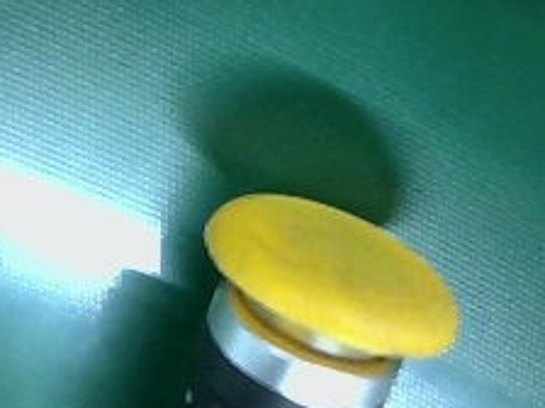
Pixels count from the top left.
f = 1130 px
Input: How long would the yellow button seen at (324, 270) be if I held it up to a ruler? No need to be exact.
Output: 4 cm.
